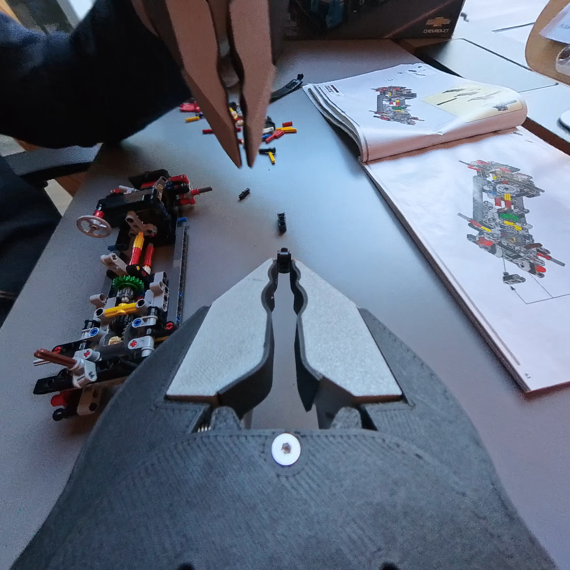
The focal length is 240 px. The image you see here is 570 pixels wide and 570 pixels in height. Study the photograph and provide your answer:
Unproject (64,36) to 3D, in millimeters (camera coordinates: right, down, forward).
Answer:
(-250, -283, 272)

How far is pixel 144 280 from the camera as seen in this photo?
0.203 m

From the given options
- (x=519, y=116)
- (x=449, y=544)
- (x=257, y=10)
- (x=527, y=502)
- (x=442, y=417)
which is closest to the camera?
(x=449, y=544)

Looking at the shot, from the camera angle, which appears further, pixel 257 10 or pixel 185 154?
pixel 185 154

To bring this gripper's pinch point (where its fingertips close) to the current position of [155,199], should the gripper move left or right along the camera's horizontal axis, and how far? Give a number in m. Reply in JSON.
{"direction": "left", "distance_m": 0.117}

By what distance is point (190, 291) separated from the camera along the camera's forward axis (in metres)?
0.215

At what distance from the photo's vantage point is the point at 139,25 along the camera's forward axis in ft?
0.736

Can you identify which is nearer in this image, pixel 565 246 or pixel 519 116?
pixel 565 246

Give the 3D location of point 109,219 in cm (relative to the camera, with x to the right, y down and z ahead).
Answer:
(-16.3, -6.0, 22.1)

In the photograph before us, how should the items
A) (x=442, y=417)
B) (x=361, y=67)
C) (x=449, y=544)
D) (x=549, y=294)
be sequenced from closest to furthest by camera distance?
(x=449, y=544) < (x=442, y=417) < (x=549, y=294) < (x=361, y=67)

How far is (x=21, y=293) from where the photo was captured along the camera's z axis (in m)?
0.235

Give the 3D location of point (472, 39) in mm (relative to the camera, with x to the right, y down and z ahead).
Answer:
(369, -485, 471)

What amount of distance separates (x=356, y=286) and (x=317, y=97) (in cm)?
35.6

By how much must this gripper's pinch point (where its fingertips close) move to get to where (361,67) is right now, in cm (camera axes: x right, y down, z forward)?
(14.6, -40.0, 30.2)

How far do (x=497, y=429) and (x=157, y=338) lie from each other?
0.722 feet

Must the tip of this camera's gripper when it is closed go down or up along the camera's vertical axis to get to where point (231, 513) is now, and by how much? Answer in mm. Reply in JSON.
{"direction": "down", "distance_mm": 54}

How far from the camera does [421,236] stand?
21.1 cm

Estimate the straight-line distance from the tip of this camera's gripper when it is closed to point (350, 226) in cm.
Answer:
11.5

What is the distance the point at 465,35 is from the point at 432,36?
0.063 m

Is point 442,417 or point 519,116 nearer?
point 442,417

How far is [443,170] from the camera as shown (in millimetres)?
259

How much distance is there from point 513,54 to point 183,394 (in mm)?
692

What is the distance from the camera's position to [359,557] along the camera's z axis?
37 mm

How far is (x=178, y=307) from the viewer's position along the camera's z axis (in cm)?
19.8

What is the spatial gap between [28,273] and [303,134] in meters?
0.377

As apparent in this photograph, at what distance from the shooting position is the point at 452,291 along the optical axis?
0.186m

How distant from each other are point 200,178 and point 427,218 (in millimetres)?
270
